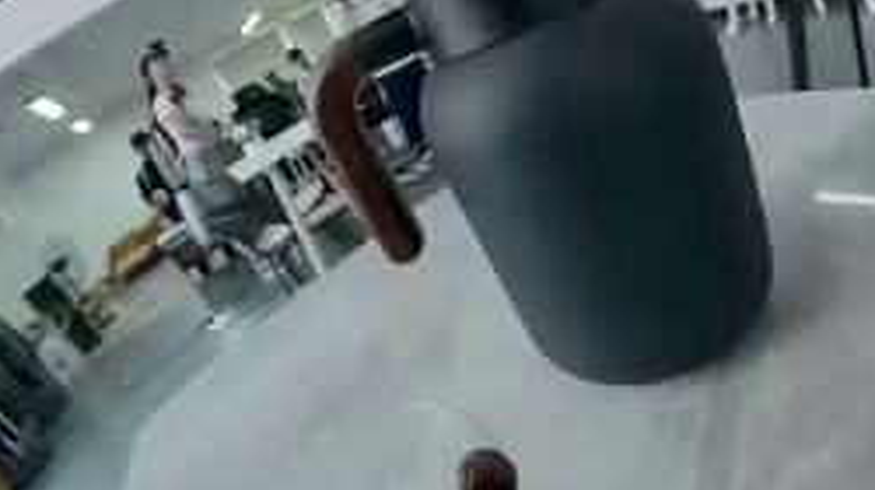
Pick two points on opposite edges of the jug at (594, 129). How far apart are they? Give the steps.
Real size: about 16.7 cm
Opposite edges: (376, 239), (724, 65)
Size in pixels = sqrt((724 - 376)^2 + (239 - 65)^2) = 389 px
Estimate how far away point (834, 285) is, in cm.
22.9
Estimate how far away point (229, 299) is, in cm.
340.8
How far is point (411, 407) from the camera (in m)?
0.309
